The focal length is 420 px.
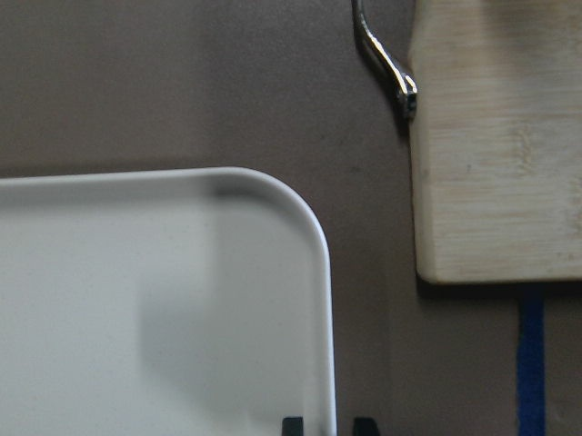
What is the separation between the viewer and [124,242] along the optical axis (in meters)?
0.159

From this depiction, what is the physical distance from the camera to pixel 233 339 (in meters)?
0.157

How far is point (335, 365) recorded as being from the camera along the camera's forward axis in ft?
0.515

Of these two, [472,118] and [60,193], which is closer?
[472,118]

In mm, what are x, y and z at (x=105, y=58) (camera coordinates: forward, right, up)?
(160, -71, 61)

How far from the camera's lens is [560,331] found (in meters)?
0.153

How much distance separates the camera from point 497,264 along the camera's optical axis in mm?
138

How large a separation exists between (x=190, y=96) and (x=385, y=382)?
0.130 m

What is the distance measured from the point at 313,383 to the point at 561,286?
0.320ft

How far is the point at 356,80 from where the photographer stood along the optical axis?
0.156 m

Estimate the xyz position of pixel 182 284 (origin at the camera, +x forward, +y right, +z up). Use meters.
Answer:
(0.158, -0.041, -0.026)

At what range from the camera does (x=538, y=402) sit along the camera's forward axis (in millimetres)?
154

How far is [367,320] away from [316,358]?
24 mm

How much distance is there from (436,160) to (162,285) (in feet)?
0.356

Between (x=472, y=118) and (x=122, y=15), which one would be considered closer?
(x=472, y=118)

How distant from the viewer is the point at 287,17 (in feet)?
0.515

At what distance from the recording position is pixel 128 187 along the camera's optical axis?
15.8 centimetres

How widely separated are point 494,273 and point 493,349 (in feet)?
0.114

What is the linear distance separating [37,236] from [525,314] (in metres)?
0.185

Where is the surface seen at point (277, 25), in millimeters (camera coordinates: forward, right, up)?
(157, -5, 71)

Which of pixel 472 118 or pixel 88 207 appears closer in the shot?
pixel 472 118
